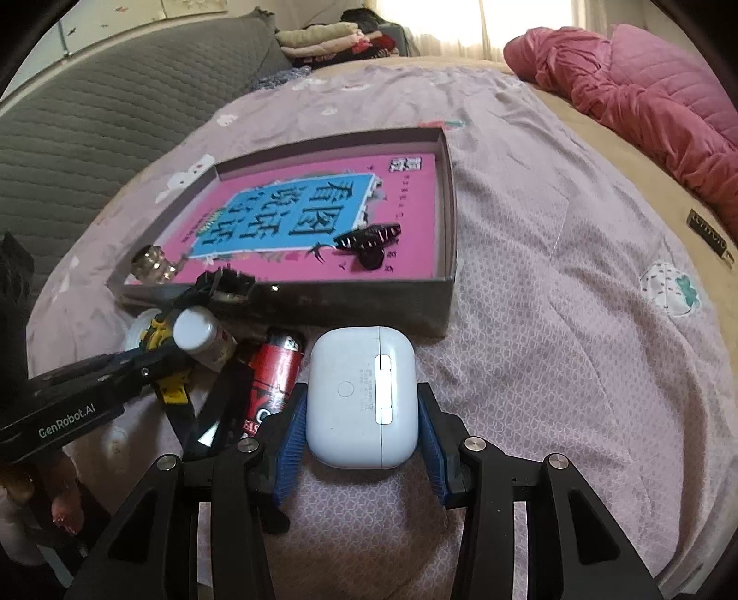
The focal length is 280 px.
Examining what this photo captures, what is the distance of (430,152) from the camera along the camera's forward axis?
26.0cm

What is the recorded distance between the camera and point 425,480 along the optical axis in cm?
10.8

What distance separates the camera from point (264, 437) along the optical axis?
8.1 cm

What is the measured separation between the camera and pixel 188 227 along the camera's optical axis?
0.27 m

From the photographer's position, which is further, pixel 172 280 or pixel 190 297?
pixel 172 280

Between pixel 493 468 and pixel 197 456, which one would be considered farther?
pixel 197 456

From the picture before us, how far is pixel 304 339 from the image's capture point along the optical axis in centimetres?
15.8

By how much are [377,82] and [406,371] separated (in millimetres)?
745

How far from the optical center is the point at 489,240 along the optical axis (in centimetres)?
16.7

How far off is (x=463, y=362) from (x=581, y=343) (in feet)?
0.23

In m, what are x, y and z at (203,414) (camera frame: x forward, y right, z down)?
(0.125, -0.083, 0.051)

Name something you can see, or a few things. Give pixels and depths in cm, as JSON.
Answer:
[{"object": "smooth earbud case", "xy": [361, 397], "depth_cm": 10.2}]

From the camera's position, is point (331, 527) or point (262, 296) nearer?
point (331, 527)

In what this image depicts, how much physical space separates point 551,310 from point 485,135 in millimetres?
272

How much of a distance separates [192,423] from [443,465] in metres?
0.14

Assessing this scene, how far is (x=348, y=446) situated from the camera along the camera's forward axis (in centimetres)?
9.5

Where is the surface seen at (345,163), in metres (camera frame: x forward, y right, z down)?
(0.278, -0.021, -0.167)

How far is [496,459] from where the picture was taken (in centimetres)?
6.9
